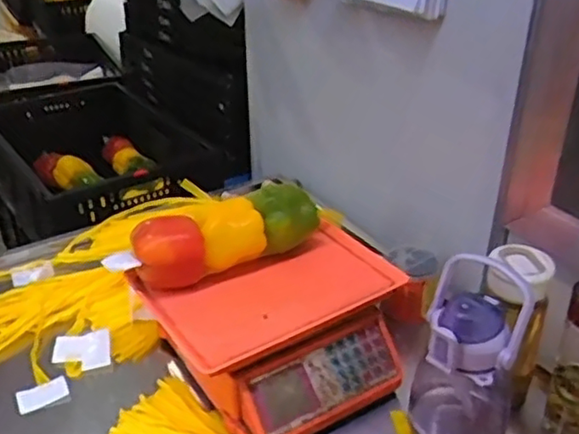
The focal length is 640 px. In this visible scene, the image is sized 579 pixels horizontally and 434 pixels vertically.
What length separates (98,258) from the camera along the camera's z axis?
112.4 cm

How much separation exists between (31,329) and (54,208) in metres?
0.487

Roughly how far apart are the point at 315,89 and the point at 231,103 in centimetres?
36.9

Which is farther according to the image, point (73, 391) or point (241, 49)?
point (241, 49)

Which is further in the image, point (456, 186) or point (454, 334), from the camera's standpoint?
point (456, 186)

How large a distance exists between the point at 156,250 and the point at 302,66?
64.8 cm

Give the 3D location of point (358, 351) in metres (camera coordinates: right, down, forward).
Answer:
(0.088, 0.171, 0.811)

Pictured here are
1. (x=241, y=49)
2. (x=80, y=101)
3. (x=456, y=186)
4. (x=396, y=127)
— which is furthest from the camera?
(x=80, y=101)

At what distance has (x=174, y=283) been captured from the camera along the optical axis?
82.7cm

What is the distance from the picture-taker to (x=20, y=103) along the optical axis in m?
2.067

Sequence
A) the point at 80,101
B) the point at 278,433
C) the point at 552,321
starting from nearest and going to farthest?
the point at 278,433
the point at 552,321
the point at 80,101

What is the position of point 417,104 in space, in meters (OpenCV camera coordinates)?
(0.231, -0.204, 1.152)

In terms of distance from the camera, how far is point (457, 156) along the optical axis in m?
1.305

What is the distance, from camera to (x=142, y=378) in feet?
2.973

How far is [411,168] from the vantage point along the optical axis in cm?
141.4

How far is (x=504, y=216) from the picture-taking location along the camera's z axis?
4.416 feet

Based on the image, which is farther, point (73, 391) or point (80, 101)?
point (80, 101)

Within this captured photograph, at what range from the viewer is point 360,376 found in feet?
2.624

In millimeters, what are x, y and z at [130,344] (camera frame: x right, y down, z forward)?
(-229, 184, 930)

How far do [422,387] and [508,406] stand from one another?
104mm

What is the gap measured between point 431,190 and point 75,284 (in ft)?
2.690

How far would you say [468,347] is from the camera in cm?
66.0

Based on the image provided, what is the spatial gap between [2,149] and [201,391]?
107.0cm
